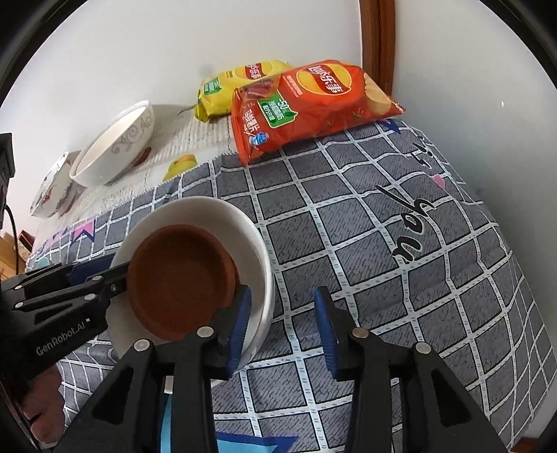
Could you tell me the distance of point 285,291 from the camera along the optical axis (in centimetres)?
14.9

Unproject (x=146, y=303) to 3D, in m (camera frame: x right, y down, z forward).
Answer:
(-0.084, 0.040, 0.108)

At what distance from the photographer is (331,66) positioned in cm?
19.3

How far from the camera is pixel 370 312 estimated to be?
132 mm

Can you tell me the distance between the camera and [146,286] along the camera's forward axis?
0.368ft

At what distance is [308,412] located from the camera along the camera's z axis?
0.349 feet

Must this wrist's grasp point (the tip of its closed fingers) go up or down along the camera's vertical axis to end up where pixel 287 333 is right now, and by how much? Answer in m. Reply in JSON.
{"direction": "down", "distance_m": 0.027}

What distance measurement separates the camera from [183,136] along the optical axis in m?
0.287

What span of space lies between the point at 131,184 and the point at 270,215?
8.82 inches

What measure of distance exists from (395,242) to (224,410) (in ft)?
0.575

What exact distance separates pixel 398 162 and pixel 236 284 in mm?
193

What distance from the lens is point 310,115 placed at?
189 mm

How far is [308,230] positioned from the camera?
0.551 feet

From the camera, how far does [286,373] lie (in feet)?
0.400

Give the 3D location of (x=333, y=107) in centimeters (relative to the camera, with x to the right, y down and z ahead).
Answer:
(5.2, -13.4, 18.8)

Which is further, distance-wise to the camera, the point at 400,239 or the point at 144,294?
the point at 400,239

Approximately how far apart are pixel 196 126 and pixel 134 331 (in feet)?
1.012

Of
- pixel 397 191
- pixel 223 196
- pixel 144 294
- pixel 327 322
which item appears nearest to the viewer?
pixel 327 322

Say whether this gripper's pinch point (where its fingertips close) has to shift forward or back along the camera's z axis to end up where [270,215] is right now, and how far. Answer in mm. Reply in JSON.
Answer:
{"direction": "forward", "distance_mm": 52}

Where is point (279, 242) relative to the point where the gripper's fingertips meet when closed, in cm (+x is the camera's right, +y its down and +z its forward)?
(-0.4, -3.3, 3.9)

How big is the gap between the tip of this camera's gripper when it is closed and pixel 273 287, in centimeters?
3.4

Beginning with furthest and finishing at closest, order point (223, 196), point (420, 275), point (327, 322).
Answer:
1. point (223, 196)
2. point (420, 275)
3. point (327, 322)

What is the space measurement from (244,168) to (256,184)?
1.12 inches

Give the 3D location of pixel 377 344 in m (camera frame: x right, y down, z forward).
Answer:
(0.034, 0.039, 0.065)

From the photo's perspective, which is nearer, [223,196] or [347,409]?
[347,409]

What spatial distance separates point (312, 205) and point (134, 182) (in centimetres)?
25.0
